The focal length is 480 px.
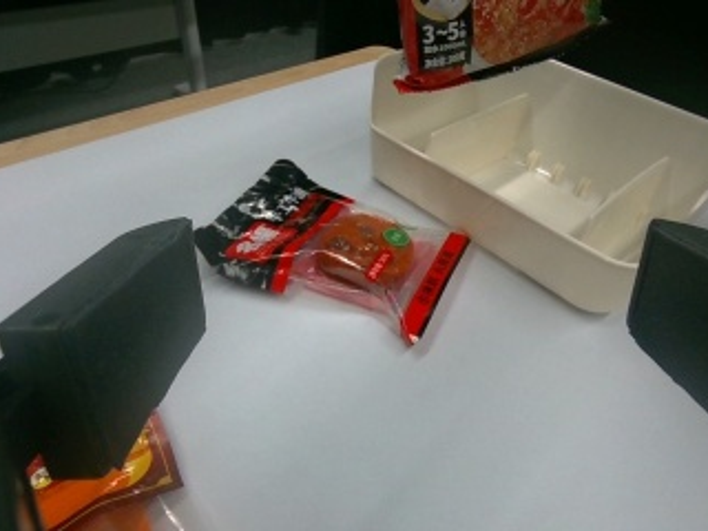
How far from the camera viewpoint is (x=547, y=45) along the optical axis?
0.921ft

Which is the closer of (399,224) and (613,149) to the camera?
(399,224)

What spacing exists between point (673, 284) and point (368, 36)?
5.191ft

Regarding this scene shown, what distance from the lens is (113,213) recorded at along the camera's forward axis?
0.343m

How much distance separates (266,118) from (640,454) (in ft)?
1.311

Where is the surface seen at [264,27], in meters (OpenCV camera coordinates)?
(-0.442, -1.186, 2.422)

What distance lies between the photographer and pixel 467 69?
0.290 m

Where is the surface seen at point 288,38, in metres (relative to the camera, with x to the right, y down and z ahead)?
(-0.332, -1.169, 2.498)

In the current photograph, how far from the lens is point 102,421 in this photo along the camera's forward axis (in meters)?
0.066

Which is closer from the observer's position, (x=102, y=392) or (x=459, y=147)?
(x=102, y=392)

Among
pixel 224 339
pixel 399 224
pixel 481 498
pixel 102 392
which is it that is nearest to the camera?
pixel 102 392

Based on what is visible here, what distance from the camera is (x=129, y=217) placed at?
340 millimetres

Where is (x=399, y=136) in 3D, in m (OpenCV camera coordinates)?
(0.038, -0.106, 0.393)

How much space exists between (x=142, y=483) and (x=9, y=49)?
68.17 inches

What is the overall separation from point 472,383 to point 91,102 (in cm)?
204.0

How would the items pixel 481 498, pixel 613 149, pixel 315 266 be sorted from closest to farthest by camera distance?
1. pixel 481 498
2. pixel 315 266
3. pixel 613 149

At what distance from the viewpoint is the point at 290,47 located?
2.407 meters

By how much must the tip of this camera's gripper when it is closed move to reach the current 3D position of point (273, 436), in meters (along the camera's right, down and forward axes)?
(-0.050, 0.085, 0.120)

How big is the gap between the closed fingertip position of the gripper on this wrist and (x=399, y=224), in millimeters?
213

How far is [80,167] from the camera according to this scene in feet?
1.255

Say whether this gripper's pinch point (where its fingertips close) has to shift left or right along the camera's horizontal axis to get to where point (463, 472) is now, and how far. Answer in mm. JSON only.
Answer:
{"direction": "right", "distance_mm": 38}

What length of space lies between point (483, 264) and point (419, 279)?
61 mm

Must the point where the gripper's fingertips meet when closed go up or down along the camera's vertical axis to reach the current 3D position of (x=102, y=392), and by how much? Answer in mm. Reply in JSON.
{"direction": "down", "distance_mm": 21}

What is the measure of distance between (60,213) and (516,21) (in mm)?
320

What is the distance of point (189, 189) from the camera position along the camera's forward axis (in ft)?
1.208

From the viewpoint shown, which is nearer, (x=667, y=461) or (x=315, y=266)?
(x=667, y=461)

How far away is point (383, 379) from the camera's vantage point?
0.830ft
